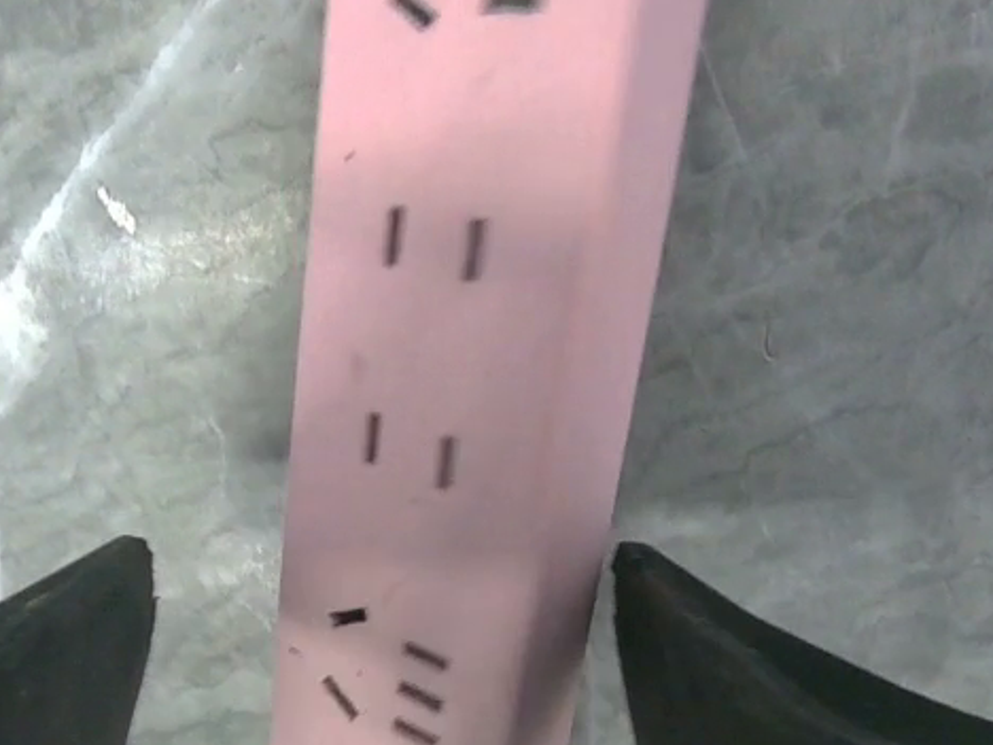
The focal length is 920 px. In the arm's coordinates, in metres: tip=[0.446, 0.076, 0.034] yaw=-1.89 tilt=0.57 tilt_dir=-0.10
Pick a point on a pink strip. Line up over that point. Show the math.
Pink strip: at (508, 58)
Going straight down, the gripper lands at: (380, 557)
Offset right in the image ≈ 0.020 m
Offset up in the image ≈ 0.073 m
Image right, in the arm's axes = (cos(yaw), sin(yaw)) = (cos(-1.89), sin(-1.89)) = (-0.314, -0.949)
Image up, in the arm's axes = (-sin(yaw), cos(yaw)) = (0.949, -0.314)
Move = offset right × image right + offset up × image up = 0.020 × (-0.314, -0.949) + 0.073 × (0.949, -0.314) = (0.063, -0.042) m
New position = tip + move = (0.446, 0.076) + (0.063, -0.042) = (0.509, 0.034) m
Length of the move = √(0.063² + (-0.042)²) = 0.076 m
Lined up before the move (within 0.02 m)? 0.076 ≥ 0.02, so no
